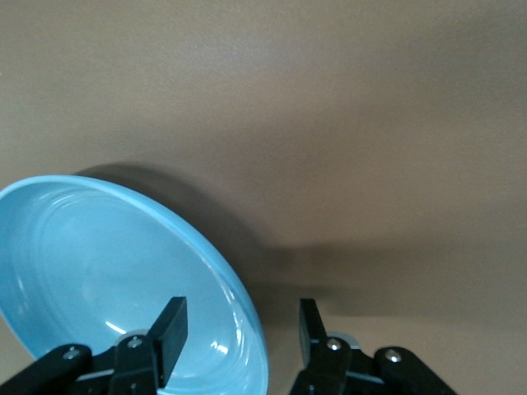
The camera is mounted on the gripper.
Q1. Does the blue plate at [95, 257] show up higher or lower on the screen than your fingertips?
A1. The blue plate at [95, 257] is higher in the picture.

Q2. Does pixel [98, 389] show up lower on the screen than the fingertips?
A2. Yes.

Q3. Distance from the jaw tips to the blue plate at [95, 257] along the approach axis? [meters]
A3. 0.039 m forward.

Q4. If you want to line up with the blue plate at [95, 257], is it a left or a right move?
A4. Left, as far as I can tell.

